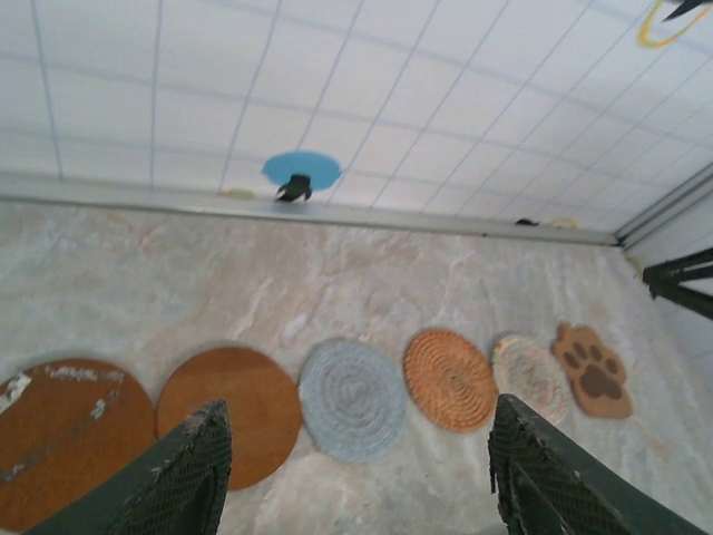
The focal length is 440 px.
Find which of the grey-blue coaster at pixel (355,396) and the spot at (124,425) lies farther from the camera.
Answer: The grey-blue coaster at pixel (355,396).
